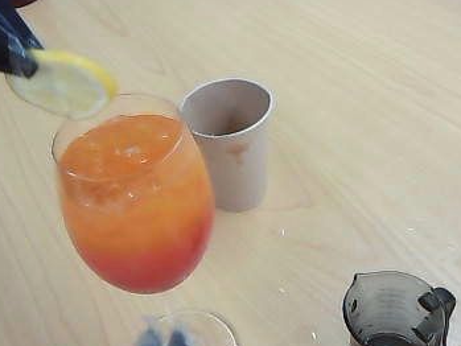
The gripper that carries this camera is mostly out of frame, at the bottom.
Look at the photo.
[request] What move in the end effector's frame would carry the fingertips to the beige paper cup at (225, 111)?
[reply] 0.3 cm right, 18.9 cm down, 37.5 cm forward
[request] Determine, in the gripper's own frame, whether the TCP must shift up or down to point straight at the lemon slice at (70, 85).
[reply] Down
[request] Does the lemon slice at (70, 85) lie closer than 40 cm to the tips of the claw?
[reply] Yes
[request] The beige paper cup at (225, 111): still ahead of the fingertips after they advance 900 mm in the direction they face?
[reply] No
